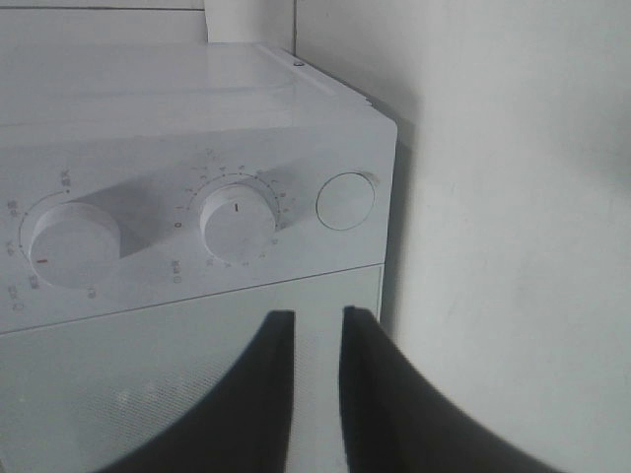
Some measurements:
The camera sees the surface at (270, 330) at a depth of 103 millimetres.
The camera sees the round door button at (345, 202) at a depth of 277 millimetres.
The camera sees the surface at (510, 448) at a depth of 65 millimetres.
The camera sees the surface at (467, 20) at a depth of 229 millimetres.
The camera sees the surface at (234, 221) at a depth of 240 millimetres.
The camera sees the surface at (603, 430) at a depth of 180 millimetres.
